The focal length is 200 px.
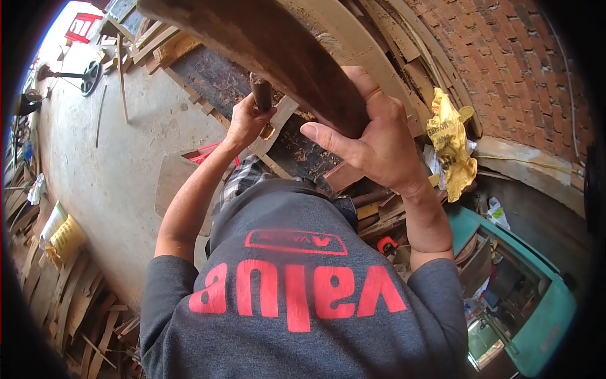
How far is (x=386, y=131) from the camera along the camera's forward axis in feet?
0.473

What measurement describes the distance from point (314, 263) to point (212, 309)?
0.377ft

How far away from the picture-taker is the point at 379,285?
18.1cm

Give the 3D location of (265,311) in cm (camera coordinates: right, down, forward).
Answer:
(-3.3, 10.7, 14.6)

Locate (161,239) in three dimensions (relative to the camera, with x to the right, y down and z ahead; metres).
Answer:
(-0.230, 0.080, 0.248)

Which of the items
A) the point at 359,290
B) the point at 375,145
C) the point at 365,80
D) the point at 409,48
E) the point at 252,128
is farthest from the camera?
the point at 409,48

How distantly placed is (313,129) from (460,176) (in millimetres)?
1467

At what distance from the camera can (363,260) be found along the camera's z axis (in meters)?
0.203

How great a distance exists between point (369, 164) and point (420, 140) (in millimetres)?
1185

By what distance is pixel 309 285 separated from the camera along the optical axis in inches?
6.83

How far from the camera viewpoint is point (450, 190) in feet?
3.572

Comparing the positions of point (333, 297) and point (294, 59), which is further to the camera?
point (333, 297)

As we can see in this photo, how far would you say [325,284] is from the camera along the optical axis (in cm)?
17.7

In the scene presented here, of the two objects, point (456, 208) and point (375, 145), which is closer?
point (375, 145)

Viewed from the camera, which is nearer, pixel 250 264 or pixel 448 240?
pixel 250 264

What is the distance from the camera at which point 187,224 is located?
0.914 ft

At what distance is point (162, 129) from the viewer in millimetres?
1034

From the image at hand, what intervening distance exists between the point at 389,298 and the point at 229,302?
0.163 meters

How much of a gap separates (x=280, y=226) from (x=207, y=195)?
15.5 cm

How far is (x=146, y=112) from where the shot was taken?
3.148 ft

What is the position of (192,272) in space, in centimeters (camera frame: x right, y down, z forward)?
(-15.3, 11.4, 21.9)

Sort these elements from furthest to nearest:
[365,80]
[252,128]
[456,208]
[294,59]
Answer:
[456,208] → [252,128] → [365,80] → [294,59]

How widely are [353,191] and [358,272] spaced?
0.441 metres
